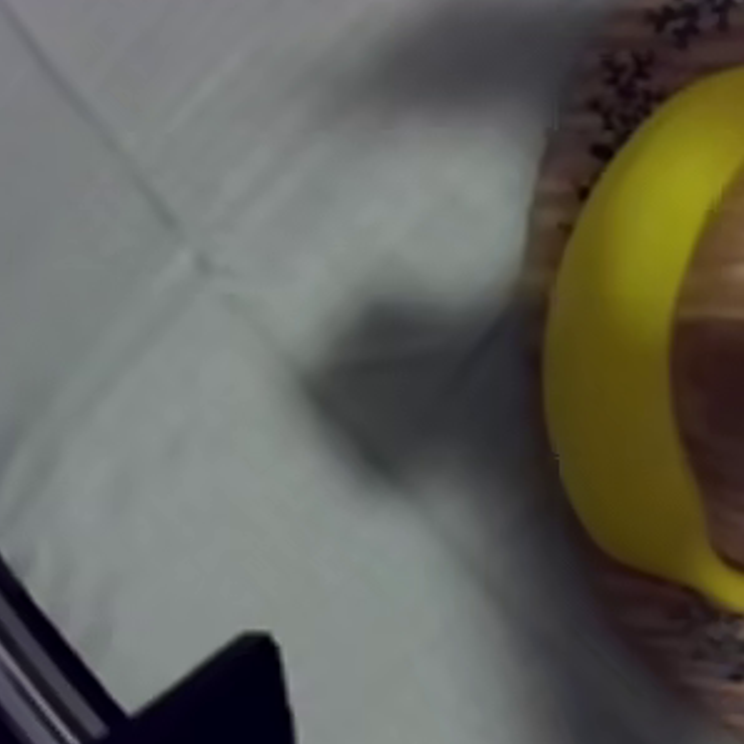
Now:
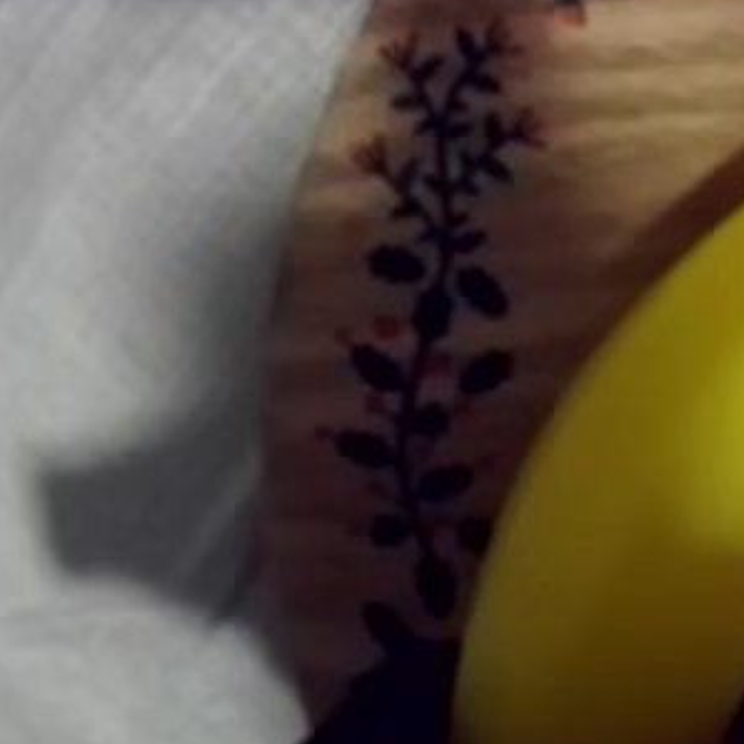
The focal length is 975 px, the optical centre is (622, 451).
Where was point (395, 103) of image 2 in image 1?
[605, 83]
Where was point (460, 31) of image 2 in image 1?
[635, 54]
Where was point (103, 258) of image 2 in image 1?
[449, 150]
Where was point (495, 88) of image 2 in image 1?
[650, 79]
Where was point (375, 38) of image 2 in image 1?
[596, 56]
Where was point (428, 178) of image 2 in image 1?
[618, 116]
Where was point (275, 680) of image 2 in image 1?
[509, 380]
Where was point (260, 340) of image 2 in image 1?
[530, 192]
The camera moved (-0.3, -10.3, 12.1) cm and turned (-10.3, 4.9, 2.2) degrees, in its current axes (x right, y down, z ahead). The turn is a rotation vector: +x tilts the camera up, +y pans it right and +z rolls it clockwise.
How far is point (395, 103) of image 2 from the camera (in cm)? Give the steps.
In image 1: (605, 83)
Lens distortion: too large to triangulate
Depth by eye ≈ 11.1 cm
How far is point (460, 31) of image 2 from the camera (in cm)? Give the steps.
In image 1: (635, 54)
Lens distortion: too large to triangulate
Depth by eye ≈ 10.8 cm
